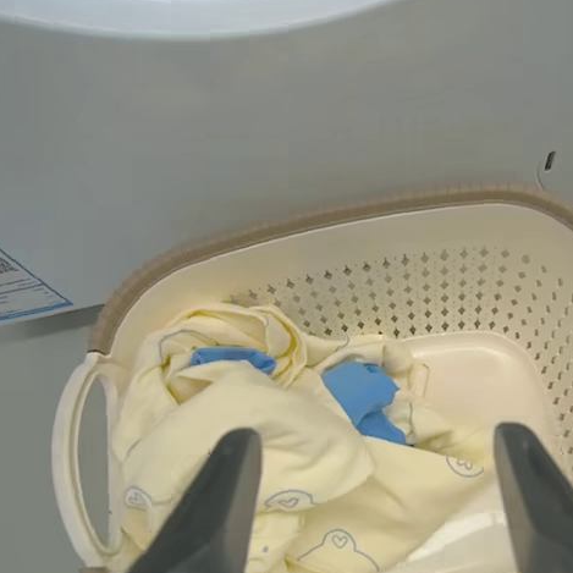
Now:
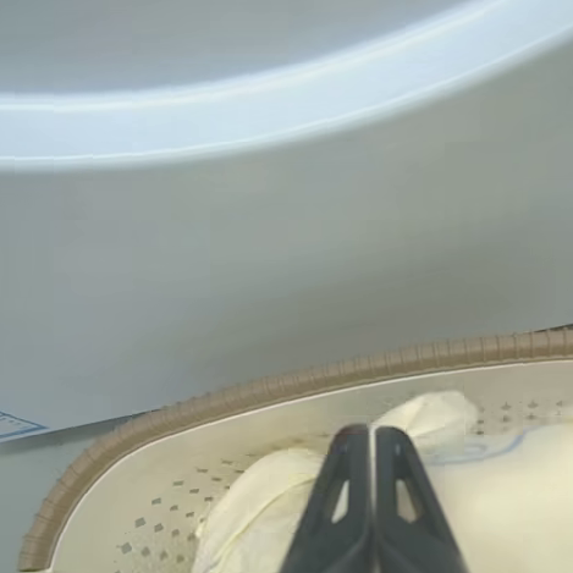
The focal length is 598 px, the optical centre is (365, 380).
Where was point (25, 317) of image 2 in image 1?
[94, 177]
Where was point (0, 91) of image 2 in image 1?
out of view
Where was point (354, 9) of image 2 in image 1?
out of view
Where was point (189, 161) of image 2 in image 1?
[256, 40]
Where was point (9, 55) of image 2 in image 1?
out of view
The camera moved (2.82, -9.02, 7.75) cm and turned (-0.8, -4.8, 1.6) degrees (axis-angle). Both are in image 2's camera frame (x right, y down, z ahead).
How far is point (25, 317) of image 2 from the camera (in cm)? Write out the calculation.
Match in image 1: (94, 177)
Lens distortion: small
Corrected for the turn = (94, 177) rotated by (0.8, 4.8, -1.6) degrees = (146, 181)
Shift in y = 181 - 317 = -136 px
Pixels from centre = 181 - 380 = -199 px
Depth = (focal length * move down - pixels from centre * move ahead) / shift = (598 * (-9.02) - (-199) * 7.75) / (-136) = (-5393.96 - (-1542.25)) / (-136) = -3851.71 / (-136) = 28.3 cm
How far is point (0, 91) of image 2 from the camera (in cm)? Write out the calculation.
Match in image 1: out of view, so can't triangulate
Depth: about 18.8 cm
